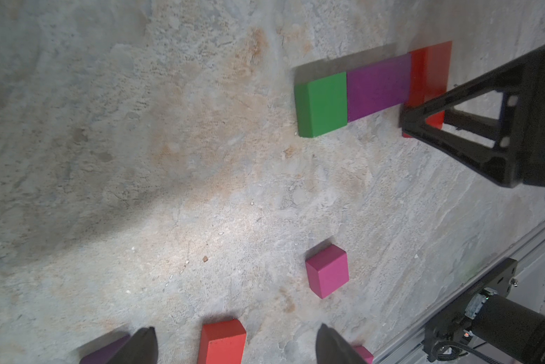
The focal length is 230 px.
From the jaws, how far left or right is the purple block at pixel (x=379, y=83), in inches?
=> Around 3.6 inches to the right.
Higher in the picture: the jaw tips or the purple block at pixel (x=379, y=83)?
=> In the picture, the purple block at pixel (x=379, y=83) appears higher than the jaw tips.
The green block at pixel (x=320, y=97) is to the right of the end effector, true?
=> Yes.
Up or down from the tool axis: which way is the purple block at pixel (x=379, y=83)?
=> Move up.
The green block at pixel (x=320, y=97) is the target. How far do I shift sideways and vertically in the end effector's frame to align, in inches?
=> It's 1.9 inches to the right and 3.1 inches up.
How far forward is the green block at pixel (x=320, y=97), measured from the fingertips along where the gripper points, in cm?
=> 8.7 centimeters ahead.
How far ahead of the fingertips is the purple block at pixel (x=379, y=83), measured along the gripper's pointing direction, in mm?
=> Approx. 107 millimeters.
